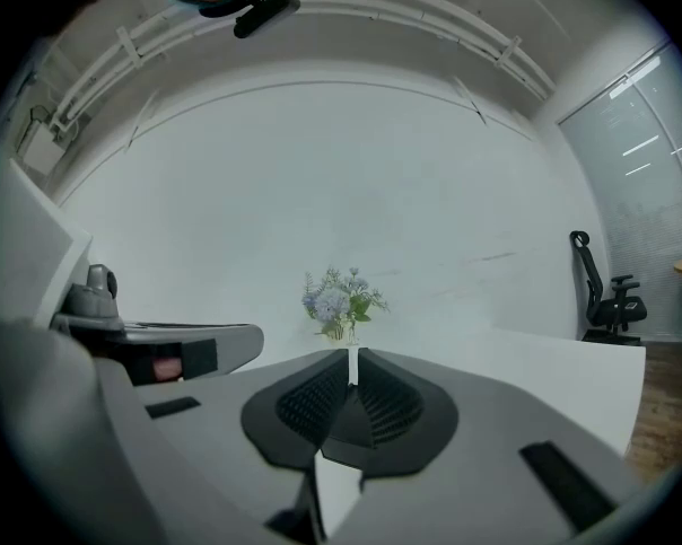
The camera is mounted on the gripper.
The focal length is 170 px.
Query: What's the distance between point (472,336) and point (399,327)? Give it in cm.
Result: approx. 32.2 centimeters
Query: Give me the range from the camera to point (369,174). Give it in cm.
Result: approx. 56.5 centimeters
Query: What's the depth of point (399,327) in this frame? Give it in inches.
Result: approx. 20.3 inches
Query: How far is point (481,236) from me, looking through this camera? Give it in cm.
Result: approx. 57.8 centimeters
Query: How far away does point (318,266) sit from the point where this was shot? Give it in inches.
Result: approx. 20.3 inches
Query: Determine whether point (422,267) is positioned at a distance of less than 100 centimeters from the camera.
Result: yes
